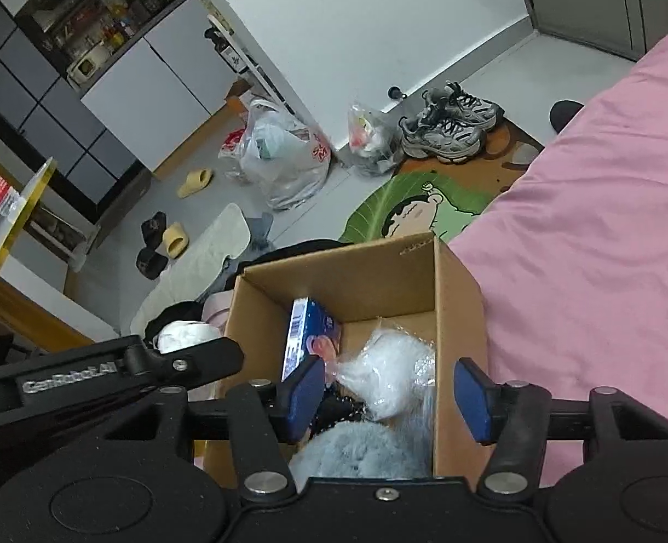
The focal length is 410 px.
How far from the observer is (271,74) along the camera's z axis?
3.801 feet

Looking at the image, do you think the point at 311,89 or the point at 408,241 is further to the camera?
the point at 311,89

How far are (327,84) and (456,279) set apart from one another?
3.428ft

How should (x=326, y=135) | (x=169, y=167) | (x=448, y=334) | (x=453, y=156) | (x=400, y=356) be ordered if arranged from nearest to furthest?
(x=448, y=334)
(x=400, y=356)
(x=453, y=156)
(x=326, y=135)
(x=169, y=167)

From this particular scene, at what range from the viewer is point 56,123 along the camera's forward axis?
6.943 ft

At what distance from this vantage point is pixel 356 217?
1.132 meters

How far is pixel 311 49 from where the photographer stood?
1.032 m

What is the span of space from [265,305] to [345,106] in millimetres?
1013

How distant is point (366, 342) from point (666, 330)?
0.730 feet

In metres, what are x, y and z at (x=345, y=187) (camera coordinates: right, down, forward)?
(0.032, -0.258, 1.236)

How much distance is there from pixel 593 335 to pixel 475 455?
116mm

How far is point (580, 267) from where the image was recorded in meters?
0.257

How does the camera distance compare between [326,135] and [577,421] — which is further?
[326,135]

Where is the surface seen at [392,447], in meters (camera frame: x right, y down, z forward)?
(0.030, 0.097, 0.209)

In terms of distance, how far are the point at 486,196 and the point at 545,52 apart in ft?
2.282

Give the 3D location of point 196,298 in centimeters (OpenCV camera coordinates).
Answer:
(-46.0, 9.1, 131.2)

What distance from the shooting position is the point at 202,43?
1.857 meters

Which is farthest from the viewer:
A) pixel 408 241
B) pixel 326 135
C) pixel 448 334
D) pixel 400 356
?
pixel 326 135

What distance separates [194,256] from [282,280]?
4.173 feet

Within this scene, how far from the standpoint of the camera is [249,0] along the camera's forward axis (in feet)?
2.902

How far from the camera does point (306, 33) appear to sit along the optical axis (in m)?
0.998

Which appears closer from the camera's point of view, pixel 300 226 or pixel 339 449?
pixel 339 449

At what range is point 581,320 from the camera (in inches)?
9.39
